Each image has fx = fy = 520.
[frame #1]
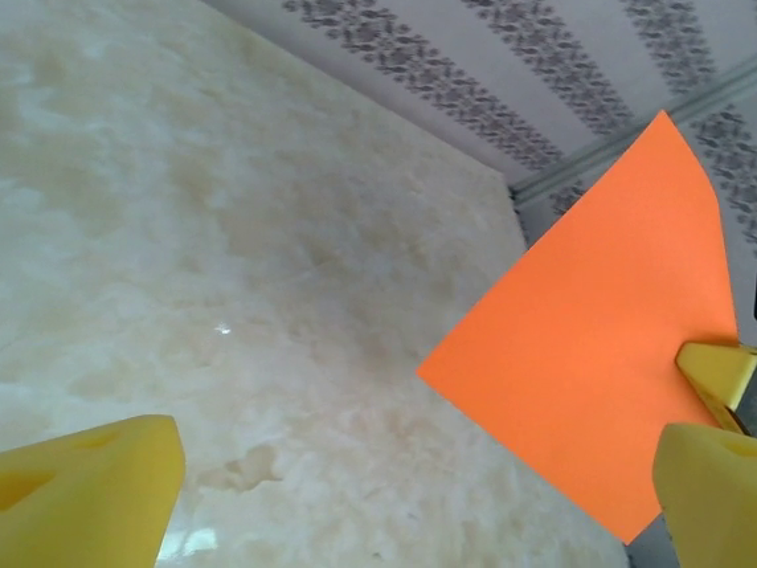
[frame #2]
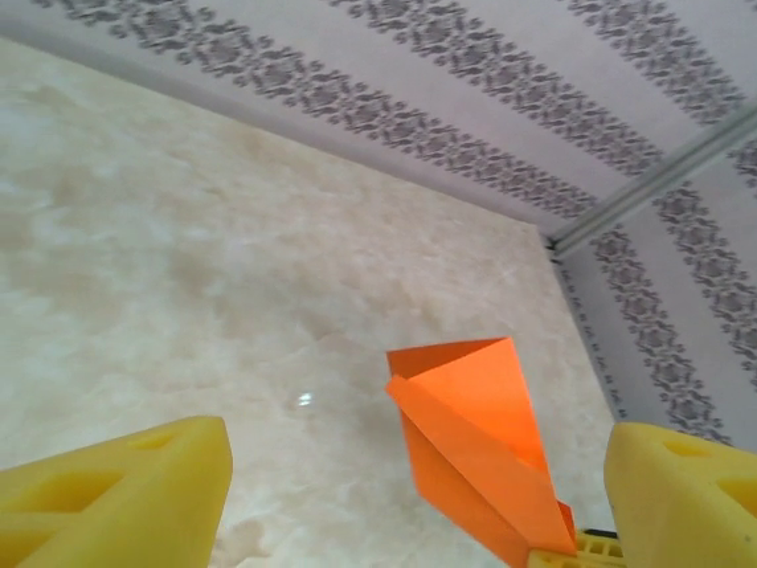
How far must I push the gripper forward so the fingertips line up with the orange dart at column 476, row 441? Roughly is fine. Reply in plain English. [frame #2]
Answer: 14 cm in the pointing direction.
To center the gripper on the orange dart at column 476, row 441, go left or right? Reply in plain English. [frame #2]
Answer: Right, that's it.
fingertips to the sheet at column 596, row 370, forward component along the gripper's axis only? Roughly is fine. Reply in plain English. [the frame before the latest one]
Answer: 15 cm.
